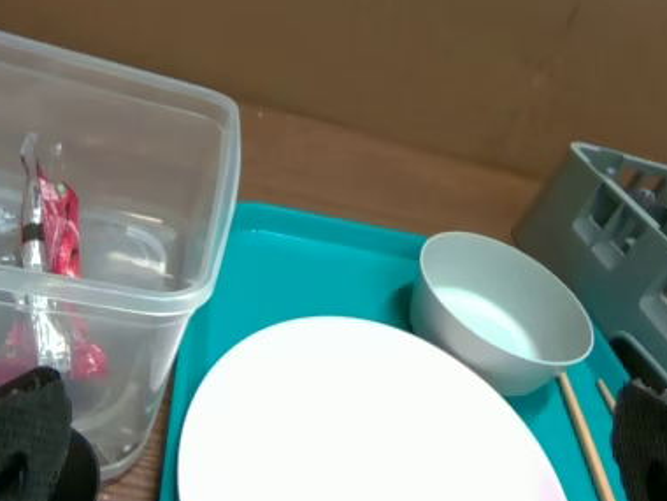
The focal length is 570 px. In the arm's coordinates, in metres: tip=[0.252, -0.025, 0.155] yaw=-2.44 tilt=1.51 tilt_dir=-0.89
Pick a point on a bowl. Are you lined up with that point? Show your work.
Bowl: pixel (495, 310)
Where the gripper would land if lowered vertically: below the image
Offset right in the image ≈ 0.170 m
Offset up in the image ≈ 0.253 m
Image right, in the arm's axes = (cos(yaw), sin(yaw)) = (cos(-2.44), sin(-2.44)) = (-0.764, -0.645)
Image up, in the arm's axes = (-sin(yaw), cos(yaw)) = (0.645, -0.764)
Move = offset right × image right + offset up × image up = 0.170 × (-0.764, -0.645) + 0.253 × (0.645, -0.764) = (0.033, -0.303) m
Target = tip + move = (0.252, -0.025) + (0.033, -0.303) = (0.285, -0.328) m
Length of the move = √(0.033² + (-0.303)²) = 0.305 m
Lined up (within 0.02 m)? 0.305 ≥ 0.02, so no
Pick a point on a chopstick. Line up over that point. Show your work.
Chopstick: pixel (601, 484)
Where the gripper would land if lowered vertically: below the image
Offset right in the image ≈ 0.208 m
Offset up in the image ≈ 0.129 m
Image right, in the arm's axes = (cos(yaw), sin(yaw)) = (cos(-2.44), sin(-2.44)) = (-0.764, -0.645)
Image up, in the arm's axes = (-sin(yaw), cos(yaw)) = (0.645, -0.764)
Move = offset right × image right + offset up × image up = 0.208 × (-0.764, -0.645) + 0.129 × (0.645, -0.764) = (-0.076, -0.233) m
Target = tip + move = (0.252, -0.025) + (-0.076, -0.233) = (0.176, -0.258) m
Length of the move = √((-0.076)² + (-0.233)²) = 0.245 m
Lined up already (within 0.02 m)? 0.245 ≥ 0.02, so no
